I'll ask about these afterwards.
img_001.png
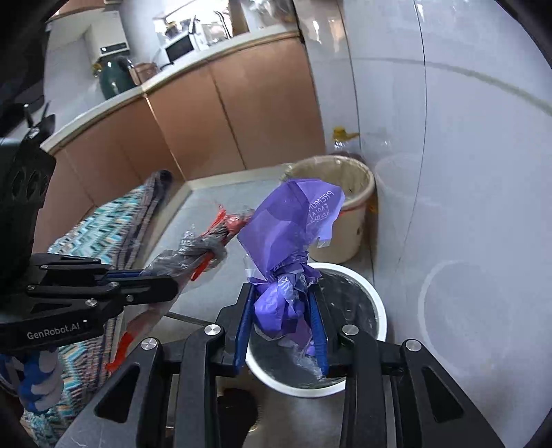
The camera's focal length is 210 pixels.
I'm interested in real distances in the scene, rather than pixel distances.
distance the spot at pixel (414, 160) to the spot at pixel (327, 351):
10.1 inches
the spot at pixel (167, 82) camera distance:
30.7 inches
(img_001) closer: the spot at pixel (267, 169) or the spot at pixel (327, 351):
the spot at pixel (327, 351)
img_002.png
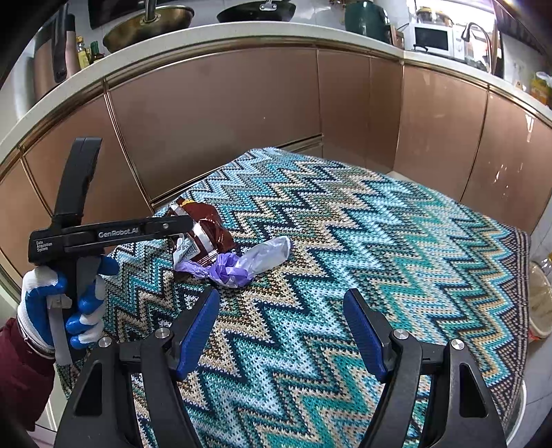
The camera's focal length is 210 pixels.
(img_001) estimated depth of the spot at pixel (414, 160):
8.6 inches
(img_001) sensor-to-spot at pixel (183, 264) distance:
5.8 inches
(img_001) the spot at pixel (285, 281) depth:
3.9 inches
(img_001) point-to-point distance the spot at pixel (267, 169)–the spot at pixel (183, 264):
41.5 inches
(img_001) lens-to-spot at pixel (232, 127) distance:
38.1 inches
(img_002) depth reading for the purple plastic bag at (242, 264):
8.0 inches
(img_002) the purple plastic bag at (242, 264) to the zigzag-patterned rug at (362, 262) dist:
5.0 inches
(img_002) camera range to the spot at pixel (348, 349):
6.1 inches
